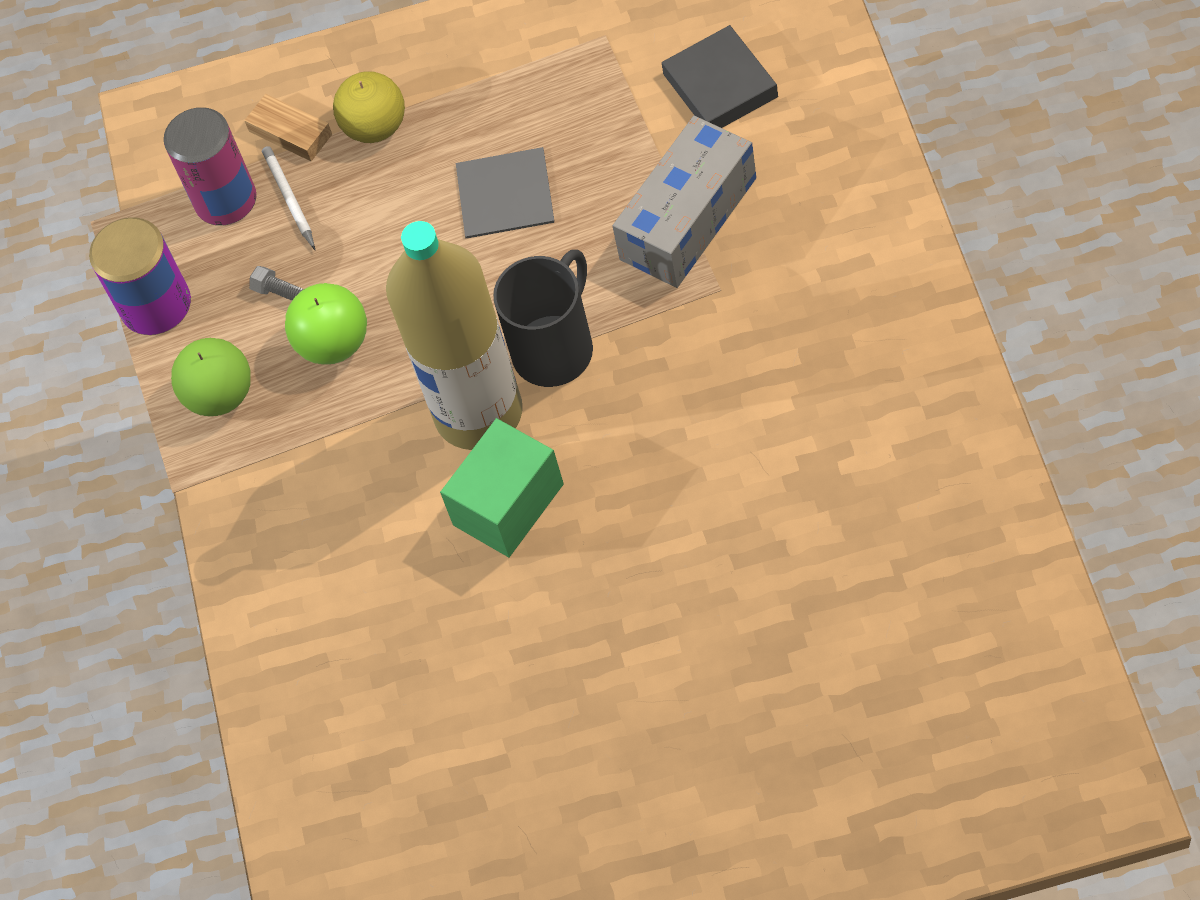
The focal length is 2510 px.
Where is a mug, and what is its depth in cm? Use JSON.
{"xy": [540, 304], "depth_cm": 244.6}
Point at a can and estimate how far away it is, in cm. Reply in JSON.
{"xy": [210, 166], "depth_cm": 247.8}
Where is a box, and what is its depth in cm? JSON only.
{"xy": [502, 487], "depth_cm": 230.7}
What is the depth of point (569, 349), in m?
2.387
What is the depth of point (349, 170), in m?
2.584
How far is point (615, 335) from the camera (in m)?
2.453
